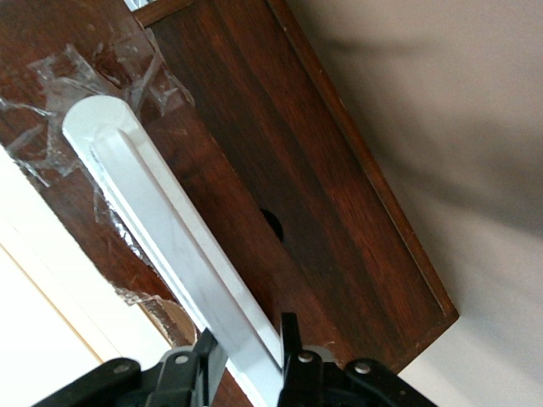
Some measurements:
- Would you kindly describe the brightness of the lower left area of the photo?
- Very bright and overexposed
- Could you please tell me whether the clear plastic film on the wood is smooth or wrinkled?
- The clear plastic film is wrinkled.
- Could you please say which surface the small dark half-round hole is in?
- The dark brown wooden panel
- does the long white bar handle @ x=162, y=225 sit further than 10 inches away from the lens
- nope
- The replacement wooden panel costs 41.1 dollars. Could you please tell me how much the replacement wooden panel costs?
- 41.1 dollars
